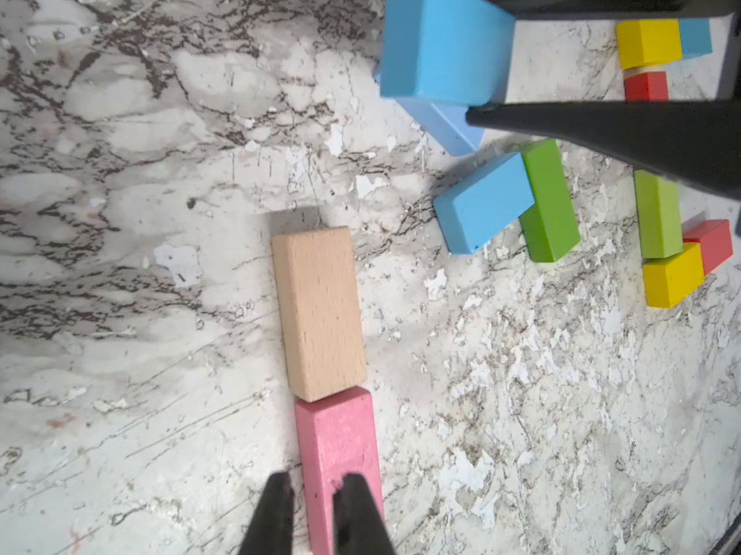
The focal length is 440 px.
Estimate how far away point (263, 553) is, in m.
0.071
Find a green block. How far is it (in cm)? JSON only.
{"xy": [550, 224], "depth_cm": 24.3}
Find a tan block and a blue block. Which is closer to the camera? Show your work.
Tan block: pixel (316, 282), depth ≈ 17.2 cm
Blue block: pixel (484, 204), depth ≈ 21.9 cm
Compare the depths: 17.2 < 21.9
Closer: tan block
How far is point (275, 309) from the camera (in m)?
0.178
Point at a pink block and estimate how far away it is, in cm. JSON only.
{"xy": [334, 422], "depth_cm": 17.0}
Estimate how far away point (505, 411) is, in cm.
24.5
